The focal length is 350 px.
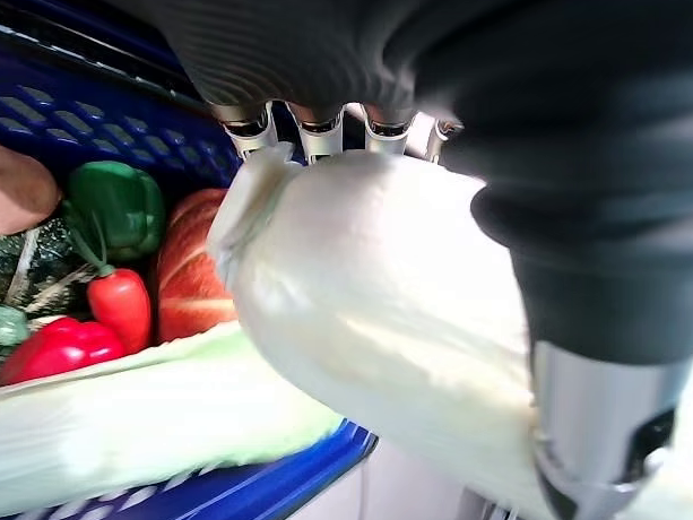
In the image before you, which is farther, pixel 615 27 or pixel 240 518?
pixel 240 518

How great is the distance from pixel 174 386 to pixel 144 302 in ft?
0.390

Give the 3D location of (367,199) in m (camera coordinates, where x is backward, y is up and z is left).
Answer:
(-0.115, 0.019, -0.007)

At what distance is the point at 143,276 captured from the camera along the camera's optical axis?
332 mm

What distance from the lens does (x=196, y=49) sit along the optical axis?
0.072 metres

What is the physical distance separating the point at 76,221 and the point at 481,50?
1.141 feet

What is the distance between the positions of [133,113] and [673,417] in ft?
1.051

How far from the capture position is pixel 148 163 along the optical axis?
327mm

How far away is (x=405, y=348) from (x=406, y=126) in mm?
74

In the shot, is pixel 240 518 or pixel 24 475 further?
pixel 240 518

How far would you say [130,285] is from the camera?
313 millimetres

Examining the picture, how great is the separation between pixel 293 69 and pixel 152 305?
0.315 metres

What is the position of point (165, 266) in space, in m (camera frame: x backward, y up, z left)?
(-0.325, -0.007, 0.164)

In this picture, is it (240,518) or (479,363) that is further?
(240,518)

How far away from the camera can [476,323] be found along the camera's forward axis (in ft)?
0.290

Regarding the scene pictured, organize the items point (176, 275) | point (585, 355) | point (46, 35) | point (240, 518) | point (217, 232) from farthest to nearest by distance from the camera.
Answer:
point (176, 275), point (240, 518), point (46, 35), point (217, 232), point (585, 355)

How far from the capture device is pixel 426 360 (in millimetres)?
89

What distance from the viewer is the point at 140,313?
0.316m

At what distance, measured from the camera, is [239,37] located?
66mm

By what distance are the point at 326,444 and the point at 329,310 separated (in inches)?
10.75

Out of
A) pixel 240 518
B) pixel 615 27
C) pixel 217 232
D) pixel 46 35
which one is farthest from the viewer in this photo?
pixel 240 518

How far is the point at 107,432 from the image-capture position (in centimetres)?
21.2

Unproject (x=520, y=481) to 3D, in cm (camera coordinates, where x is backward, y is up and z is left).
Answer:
(-7.9, -5.2, -4.1)
